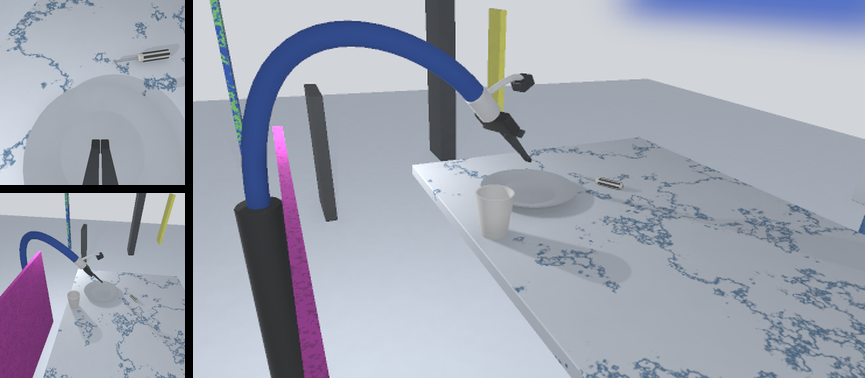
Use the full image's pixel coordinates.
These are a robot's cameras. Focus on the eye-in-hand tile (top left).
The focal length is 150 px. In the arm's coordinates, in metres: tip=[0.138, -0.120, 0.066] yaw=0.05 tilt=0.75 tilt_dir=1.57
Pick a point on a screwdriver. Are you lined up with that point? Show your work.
Screwdriver: pixel (149, 56)
Going straight down, the gripper lands at: (98, 148)
Offset right in the image ≈ 0.105 m
Offset up in the image ≈ 0.178 m
Image right, in the arm's axes = (cos(yaw), sin(yaw)) = (cos(0.05), sin(0.05)) = (0.999, 0.050)
Image up, in the arm's axes = (-sin(yaw), cos(yaw)) = (-0.050, 0.999)
Move = offset right × image right + offset up × image up = 0.105 × (0.999, 0.050) + 0.178 × (-0.050, 0.999) = (0.096, 0.183) m
Target = tip + move = (0.138, -0.120) + (0.096, 0.183) = (0.234, 0.063) m
Length of the move = √(0.096² + 0.183²) = 0.207 m
Lined up (within 0.02 m)? 0.207 ≥ 0.02, so no
